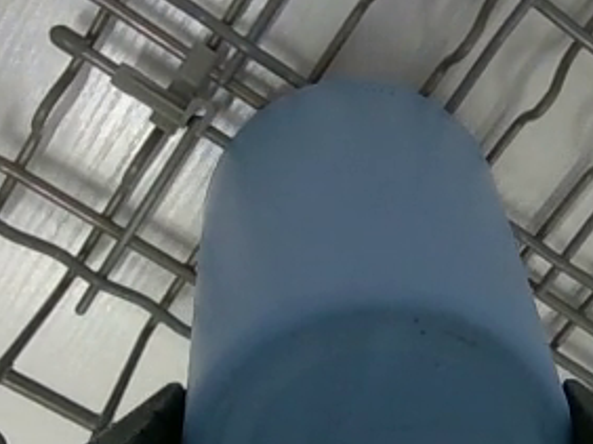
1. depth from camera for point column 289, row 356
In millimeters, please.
116 millimeters.
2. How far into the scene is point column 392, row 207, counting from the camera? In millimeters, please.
Somewhere near 142 millimeters.
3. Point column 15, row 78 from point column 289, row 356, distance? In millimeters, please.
Estimated: 167 millimeters.
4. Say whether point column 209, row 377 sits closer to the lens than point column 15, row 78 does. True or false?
true
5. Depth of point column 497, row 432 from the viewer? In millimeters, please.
Around 118 millimeters.
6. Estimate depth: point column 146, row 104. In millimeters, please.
It's 245 millimeters away.
